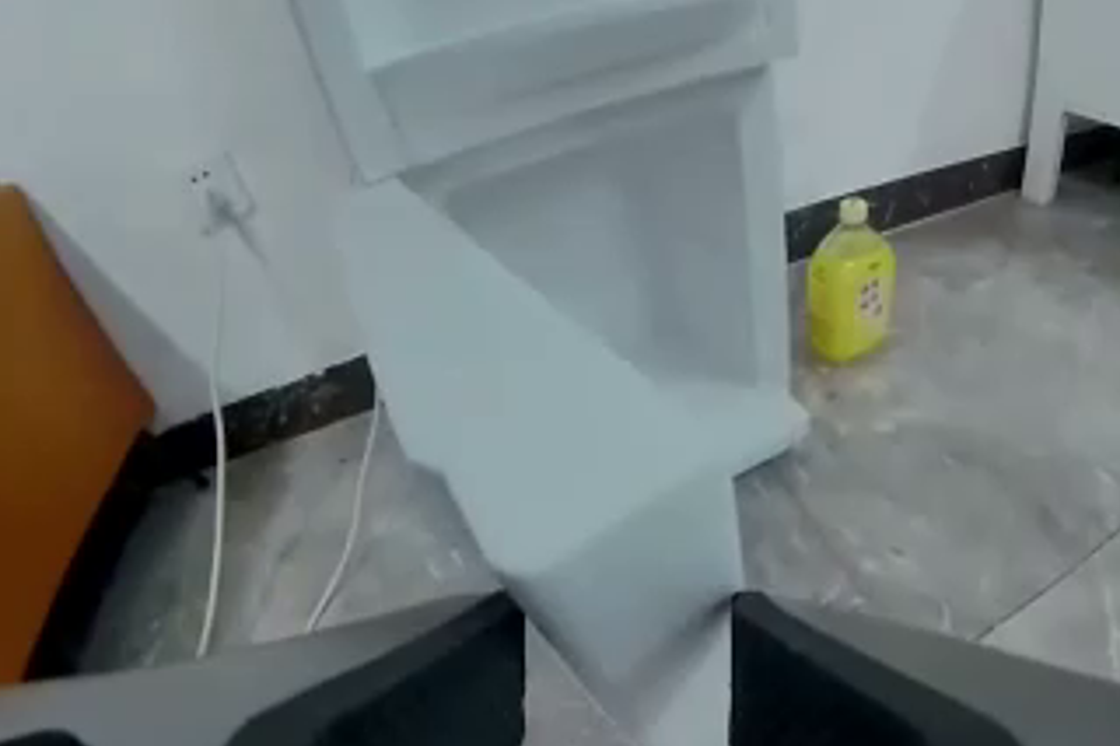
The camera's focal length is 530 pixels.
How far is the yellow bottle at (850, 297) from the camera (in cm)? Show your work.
Actual size ≈ 20.3 cm
Endpoints: (850, 197), (850, 362)
Apparent size = 362 - 197 = 165 px
Depth = focal length × actual size / apparent size = 530 × 20.3 / 165 = 65.2 cm
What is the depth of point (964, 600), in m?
0.39
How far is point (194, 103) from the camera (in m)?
0.47
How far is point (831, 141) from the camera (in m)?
0.77
